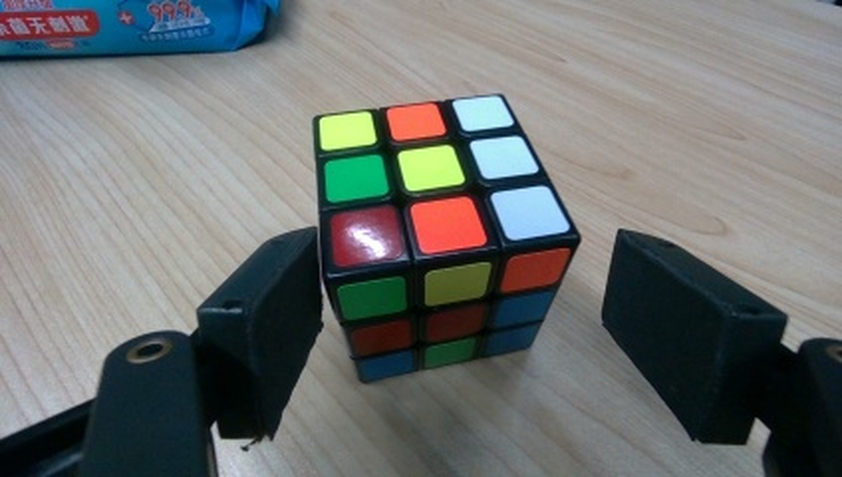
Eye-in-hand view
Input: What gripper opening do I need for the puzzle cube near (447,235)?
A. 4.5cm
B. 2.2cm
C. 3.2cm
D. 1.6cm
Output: A
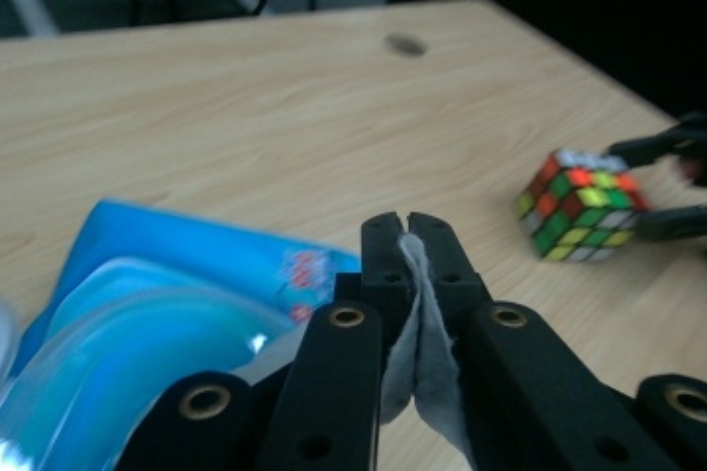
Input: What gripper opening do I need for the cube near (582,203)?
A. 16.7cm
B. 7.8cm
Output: B
